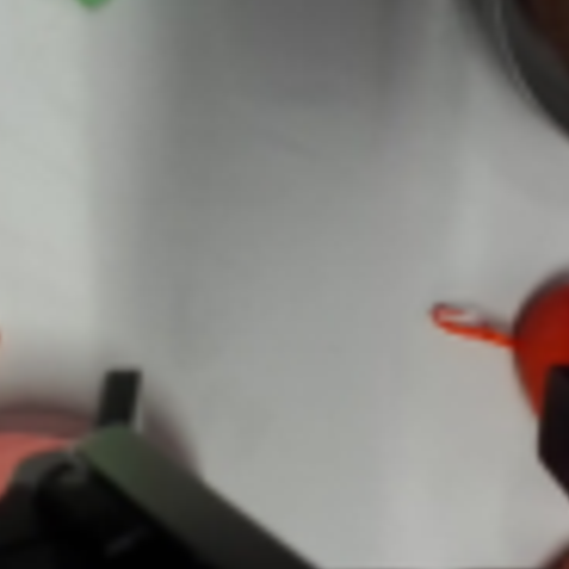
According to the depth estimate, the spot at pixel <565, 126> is 31.5 cm from the camera.
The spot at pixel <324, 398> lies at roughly 39.7 cm from the camera.
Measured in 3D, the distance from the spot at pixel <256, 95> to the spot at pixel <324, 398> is 15.9 cm.
